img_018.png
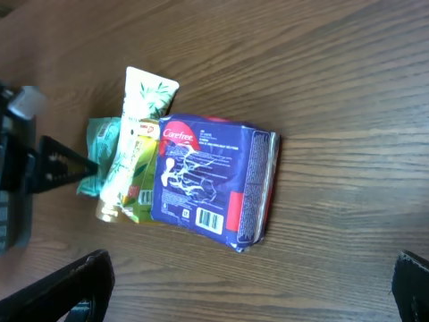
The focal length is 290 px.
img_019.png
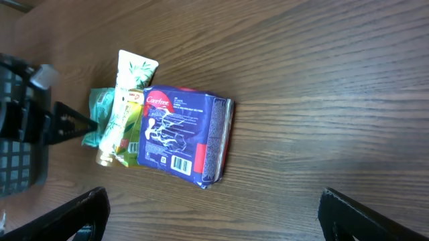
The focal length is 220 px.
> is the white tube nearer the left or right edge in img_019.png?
left
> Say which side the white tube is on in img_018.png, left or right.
left
